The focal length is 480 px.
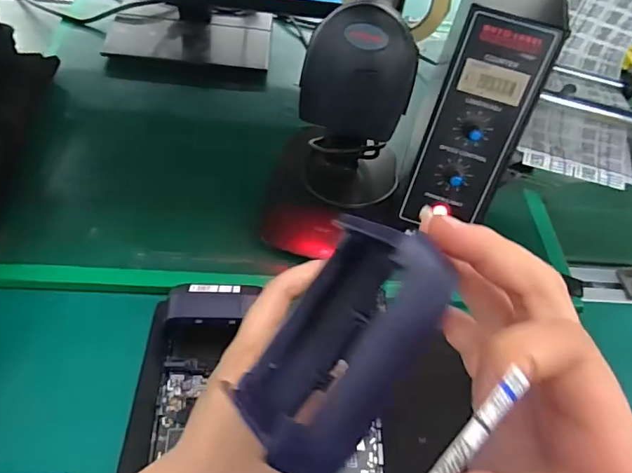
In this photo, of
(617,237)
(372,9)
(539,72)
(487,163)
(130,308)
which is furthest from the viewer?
(617,237)

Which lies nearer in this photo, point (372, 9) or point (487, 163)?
point (372, 9)

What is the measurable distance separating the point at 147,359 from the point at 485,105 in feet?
1.10

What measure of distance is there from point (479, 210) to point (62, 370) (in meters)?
0.38

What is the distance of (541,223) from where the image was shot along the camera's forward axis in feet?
1.72

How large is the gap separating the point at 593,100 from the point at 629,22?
0.08 meters

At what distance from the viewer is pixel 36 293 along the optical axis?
16.21 inches

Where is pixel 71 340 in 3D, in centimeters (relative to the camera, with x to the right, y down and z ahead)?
(-21.1, 8.9, 41.5)

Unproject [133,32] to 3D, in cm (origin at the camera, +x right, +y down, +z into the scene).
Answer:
(-23.9, -26.9, 61.4)

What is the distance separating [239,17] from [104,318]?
1.524 ft

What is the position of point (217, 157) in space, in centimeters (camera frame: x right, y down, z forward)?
(-10.5, -8.6, 50.6)

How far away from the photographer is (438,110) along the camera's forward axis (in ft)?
1.23

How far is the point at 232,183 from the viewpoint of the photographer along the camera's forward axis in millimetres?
486

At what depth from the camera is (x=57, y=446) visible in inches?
15.61

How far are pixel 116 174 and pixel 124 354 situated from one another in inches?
7.10

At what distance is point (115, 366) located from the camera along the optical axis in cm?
42.3

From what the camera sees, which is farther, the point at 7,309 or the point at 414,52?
the point at 7,309

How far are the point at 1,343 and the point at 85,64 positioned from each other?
36.0 centimetres

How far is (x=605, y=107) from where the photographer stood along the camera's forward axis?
39.6 centimetres

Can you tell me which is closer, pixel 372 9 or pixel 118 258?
pixel 372 9

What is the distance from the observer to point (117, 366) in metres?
0.42

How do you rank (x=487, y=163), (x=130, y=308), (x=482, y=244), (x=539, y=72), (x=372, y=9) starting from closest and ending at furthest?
(x=482, y=244), (x=372, y=9), (x=539, y=72), (x=487, y=163), (x=130, y=308)

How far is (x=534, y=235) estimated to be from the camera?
536 millimetres
